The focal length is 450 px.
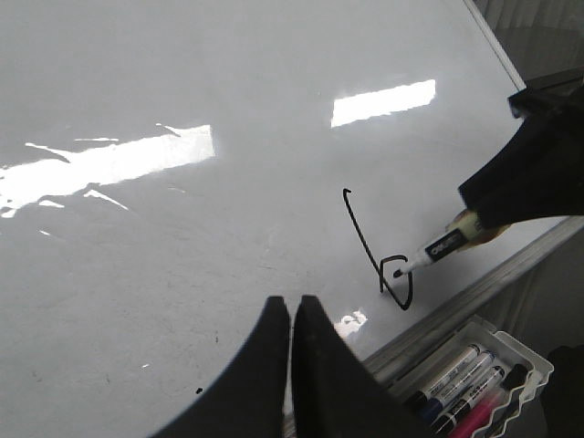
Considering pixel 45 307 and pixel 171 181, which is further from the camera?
pixel 171 181

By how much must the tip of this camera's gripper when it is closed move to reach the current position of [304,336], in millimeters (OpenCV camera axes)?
(3, -6, -26)

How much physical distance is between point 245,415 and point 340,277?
276mm

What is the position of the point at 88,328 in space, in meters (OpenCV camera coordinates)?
(-0.110, 0.069, 0.245)

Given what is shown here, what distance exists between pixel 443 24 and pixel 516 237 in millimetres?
267

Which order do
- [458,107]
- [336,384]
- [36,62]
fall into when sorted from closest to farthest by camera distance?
[336,384] < [36,62] < [458,107]

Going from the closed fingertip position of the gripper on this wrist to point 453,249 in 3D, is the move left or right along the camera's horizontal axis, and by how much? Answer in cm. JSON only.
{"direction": "right", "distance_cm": 11.5}

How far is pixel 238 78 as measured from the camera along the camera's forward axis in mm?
352

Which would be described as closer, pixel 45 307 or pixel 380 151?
pixel 45 307

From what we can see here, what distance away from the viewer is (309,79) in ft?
1.28

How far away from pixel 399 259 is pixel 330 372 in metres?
0.31

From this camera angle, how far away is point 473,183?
320 millimetres

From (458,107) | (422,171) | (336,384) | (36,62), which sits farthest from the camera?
(458,107)

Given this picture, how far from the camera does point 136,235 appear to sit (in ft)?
0.90

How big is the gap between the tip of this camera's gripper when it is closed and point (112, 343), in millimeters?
171

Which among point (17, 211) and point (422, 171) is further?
point (422, 171)

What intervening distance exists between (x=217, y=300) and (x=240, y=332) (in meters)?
0.03

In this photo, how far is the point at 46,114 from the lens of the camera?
272mm

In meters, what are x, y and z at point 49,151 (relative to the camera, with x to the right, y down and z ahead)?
(-0.142, -0.029, 0.266)

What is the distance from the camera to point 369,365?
12.31 inches

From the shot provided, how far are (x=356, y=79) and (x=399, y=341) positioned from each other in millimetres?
235

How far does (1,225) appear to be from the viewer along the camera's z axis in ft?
0.79

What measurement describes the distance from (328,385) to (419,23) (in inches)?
20.38

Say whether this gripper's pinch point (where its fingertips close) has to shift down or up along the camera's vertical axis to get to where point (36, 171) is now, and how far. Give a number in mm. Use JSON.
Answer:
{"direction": "up", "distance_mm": 50}

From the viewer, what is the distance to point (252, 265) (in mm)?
306

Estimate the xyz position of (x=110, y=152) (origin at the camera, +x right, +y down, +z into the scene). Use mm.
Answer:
(-114, -30, 284)

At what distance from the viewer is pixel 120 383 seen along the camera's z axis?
244 mm
